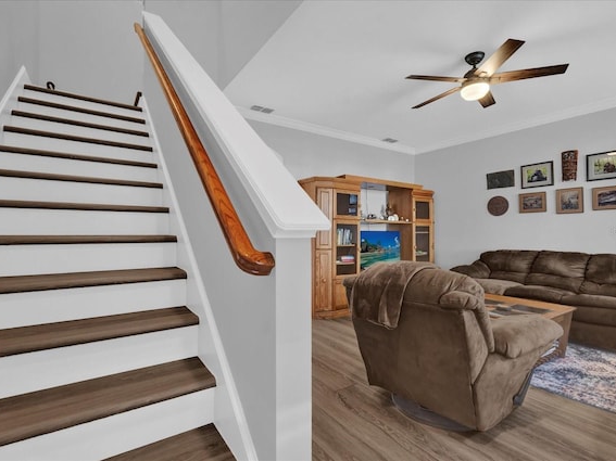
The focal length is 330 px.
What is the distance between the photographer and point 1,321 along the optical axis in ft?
4.15

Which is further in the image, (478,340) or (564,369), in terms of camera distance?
(564,369)

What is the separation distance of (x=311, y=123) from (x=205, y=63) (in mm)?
1716

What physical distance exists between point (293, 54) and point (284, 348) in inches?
121

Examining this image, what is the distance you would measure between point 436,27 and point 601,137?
336 cm

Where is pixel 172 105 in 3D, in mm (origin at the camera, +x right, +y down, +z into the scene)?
(-644, -591, 1549)

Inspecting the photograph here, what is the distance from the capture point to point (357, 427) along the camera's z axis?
1.92 metres

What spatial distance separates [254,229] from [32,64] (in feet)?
14.2

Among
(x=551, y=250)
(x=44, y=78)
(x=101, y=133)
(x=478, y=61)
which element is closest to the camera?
(x=101, y=133)

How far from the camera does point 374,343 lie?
220 centimetres

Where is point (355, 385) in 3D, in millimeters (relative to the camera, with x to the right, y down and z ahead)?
(355, 1161, 2468)

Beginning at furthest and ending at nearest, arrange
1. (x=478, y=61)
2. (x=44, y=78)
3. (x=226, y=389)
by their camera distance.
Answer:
(x=44, y=78) > (x=478, y=61) > (x=226, y=389)

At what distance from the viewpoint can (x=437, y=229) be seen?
638 centimetres

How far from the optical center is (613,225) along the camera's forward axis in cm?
439

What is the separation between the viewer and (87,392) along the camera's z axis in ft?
3.86

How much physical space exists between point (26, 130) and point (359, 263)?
4.10 m

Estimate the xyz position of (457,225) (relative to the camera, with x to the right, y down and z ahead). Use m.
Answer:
(2.73, -0.10, 6.05)

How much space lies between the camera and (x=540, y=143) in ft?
16.6

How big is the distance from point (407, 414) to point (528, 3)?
308cm

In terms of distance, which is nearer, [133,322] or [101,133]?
[133,322]

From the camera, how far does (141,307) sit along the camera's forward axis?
5.10 ft

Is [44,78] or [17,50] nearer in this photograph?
[17,50]

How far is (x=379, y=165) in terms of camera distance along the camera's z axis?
623 cm
